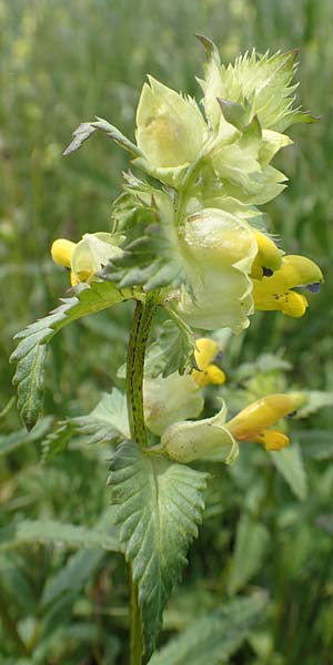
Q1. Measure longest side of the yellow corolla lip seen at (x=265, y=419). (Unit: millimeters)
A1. Best guess, 13 millimeters.

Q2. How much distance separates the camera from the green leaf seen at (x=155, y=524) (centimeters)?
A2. Roughly 15.7 centimeters.

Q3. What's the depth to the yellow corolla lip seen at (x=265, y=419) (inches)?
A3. I'd say 7.1 inches.

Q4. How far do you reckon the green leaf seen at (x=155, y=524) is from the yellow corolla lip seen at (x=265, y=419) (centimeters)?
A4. About 3.1 centimeters apart.

